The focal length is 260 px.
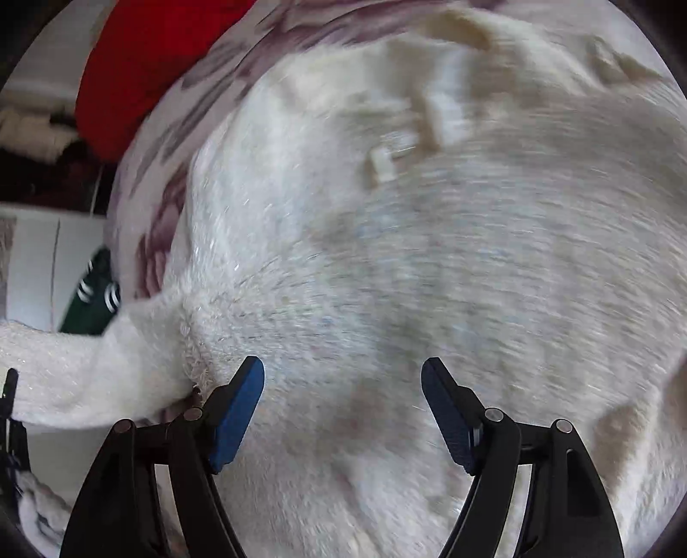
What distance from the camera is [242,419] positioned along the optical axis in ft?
0.271

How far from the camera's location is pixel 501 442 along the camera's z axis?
0.055 metres

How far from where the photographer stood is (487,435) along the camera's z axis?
0.204 ft

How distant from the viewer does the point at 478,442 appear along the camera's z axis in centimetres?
6.1

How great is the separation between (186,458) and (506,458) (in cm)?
8.6

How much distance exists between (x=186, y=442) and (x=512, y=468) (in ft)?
0.295

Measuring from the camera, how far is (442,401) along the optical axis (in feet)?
0.276

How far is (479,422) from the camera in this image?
65 millimetres

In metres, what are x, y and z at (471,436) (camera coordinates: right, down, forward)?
(0.038, 0.044, 0.063)

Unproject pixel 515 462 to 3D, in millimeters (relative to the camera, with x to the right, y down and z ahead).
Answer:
(45, 46, 46)

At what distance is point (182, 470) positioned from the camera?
4.6cm

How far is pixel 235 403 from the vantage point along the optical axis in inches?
3.17

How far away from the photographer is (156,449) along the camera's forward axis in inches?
2.16

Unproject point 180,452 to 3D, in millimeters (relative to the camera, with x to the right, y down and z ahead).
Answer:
(-46, 46, 53)
